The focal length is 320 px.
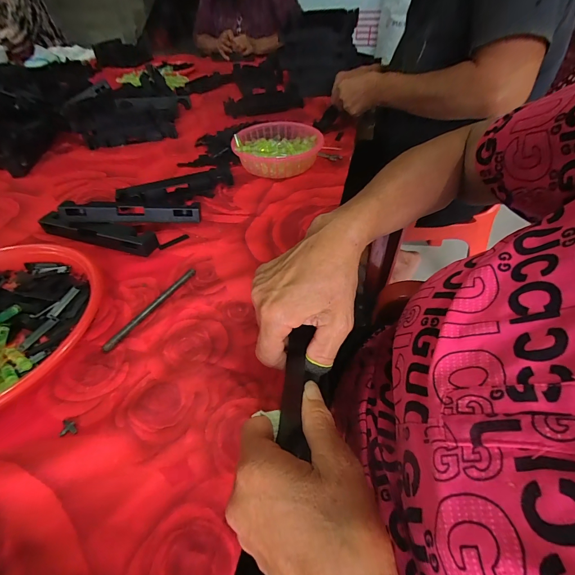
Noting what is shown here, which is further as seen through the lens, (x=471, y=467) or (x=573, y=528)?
(x=471, y=467)

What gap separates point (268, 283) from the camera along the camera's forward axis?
25.8 centimetres

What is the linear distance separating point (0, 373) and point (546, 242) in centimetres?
48.1

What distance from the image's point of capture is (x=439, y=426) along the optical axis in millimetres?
178

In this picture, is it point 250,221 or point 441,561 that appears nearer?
point 441,561

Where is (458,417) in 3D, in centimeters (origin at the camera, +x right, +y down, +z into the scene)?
(9.2, 6.9, 17.4)

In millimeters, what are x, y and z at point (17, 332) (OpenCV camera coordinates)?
(-303, 50, 352)

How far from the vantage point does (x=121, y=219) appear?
0.47 metres

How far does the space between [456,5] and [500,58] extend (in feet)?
0.53

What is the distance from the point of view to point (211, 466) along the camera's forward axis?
0.26m

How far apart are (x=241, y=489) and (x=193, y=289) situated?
26.5 centimetres

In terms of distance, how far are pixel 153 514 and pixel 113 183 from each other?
562 mm

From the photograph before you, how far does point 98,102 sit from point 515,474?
974 mm

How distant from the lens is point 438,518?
0.525 feet

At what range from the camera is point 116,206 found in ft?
1.52

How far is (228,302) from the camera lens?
14.94 inches

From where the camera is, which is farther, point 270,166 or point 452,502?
point 270,166

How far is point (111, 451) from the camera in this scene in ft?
0.87

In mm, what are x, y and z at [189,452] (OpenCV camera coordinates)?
(-83, 138, 267)

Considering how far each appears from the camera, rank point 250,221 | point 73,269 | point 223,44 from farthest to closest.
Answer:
point 223,44
point 250,221
point 73,269

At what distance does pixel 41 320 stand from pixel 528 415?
44.9 centimetres

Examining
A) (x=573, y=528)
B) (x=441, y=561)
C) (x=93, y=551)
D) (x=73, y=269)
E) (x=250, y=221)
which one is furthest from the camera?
(x=250, y=221)

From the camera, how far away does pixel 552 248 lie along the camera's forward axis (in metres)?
0.20
